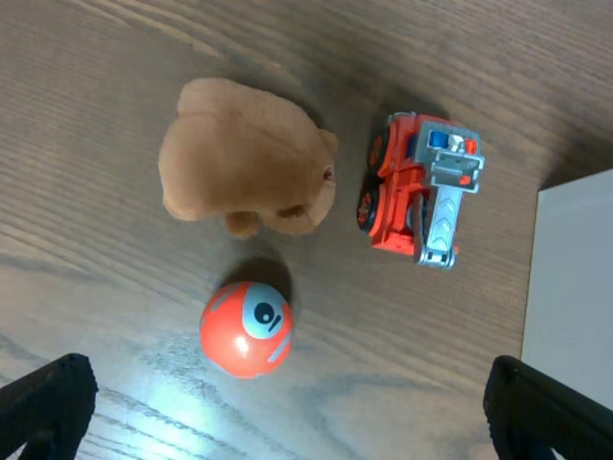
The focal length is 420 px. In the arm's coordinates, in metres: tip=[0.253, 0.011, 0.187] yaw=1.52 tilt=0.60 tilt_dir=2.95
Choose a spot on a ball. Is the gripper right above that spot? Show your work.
Ball: pixel (245, 327)
Going straight down, the gripper lands at: (257, 323)
Gap right in the image ≈ -0.006 m
Gap up in the image ≈ -0.002 m
Image right, in the arm's axes = (cos(yaw), sin(yaw)) = (cos(1.52), sin(1.52)) = (0.051, 0.999)
Image up, in the arm's axes = (-sin(yaw), cos(yaw)) = (-0.999, 0.051)
Move = gap right · image right + gap up · image up = -0.006 · (0.051, 0.999) + (-0.002) · (-0.999, 0.051) = (0.002, -0.006) m
Goal = tip + move = (0.253, 0.011) + (0.002, -0.006) = (0.255, 0.005) m
Length of the move = √(0.002² + (-0.006)²) = 0.006 m
Lined up (within 0.02 m)? 0.006 < 0.02, so yes
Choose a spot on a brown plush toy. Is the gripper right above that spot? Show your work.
Brown plush toy: pixel (248, 152)
Going straight down, the gripper lands at: (257, 323)
Gap right in the image ≈ -0.007 m
Gap up in the image ≈ 0.090 m
Image right, in the arm's axes = (cos(yaw), sin(yaw)) = (cos(1.52), sin(1.52)) = (0.051, 0.999)
Image up, in the arm's axes = (-sin(yaw), cos(yaw)) = (-0.999, 0.051)
Move = gap right · image right + gap up · image up = -0.007 · (0.051, 0.999) + 0.090 · (-0.999, 0.051) = (-0.090, -0.002) m
Goal = tip + move = (0.253, 0.011) + (-0.090, -0.002) = (0.163, 0.009) m
Length of the move = √((-0.090)² + (-0.002)²) = 0.090 m
Lined up (within 0.02 m)? 0.090 ≥ 0.02, so no
